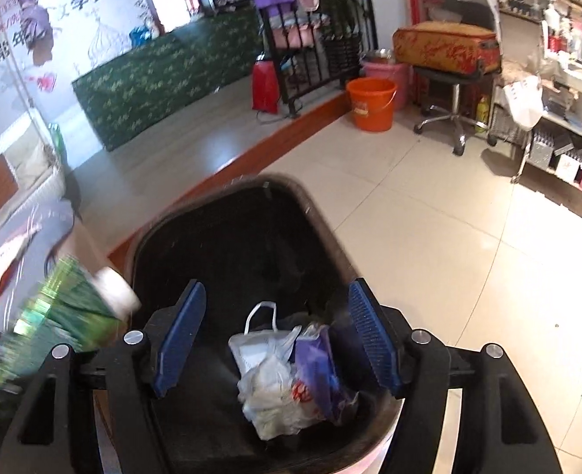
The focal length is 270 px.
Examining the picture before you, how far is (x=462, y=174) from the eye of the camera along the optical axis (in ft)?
3.555

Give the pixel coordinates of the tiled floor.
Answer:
[454,240]

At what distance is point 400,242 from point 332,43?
1440 millimetres

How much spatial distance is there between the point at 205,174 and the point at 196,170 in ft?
0.280

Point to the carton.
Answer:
[62, 315]

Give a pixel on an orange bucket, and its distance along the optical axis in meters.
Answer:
(370, 103), 1.309 meters

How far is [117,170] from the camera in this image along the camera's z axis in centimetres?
159.0

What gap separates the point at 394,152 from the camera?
128.8 cm

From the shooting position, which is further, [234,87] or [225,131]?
[234,87]

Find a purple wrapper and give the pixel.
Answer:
(317, 363)

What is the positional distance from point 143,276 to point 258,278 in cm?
18.7

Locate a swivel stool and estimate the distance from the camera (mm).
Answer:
[456,98], 1150 mm

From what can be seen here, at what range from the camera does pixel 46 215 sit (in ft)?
1.023

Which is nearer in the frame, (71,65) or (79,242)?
(79,242)

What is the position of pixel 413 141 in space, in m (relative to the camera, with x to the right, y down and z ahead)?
(0.683, -0.512, 1.322)

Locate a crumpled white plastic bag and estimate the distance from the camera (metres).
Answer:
(273, 394), 0.354 metres

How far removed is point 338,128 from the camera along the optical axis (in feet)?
5.111

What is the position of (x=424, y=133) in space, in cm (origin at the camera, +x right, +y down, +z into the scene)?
(78.8, -58.7, 136.1)

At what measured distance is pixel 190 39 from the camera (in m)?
1.855

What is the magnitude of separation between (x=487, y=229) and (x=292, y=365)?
3.044 ft

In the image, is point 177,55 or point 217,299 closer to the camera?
point 217,299

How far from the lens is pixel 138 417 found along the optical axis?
4.5cm

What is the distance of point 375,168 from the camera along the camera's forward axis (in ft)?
4.049
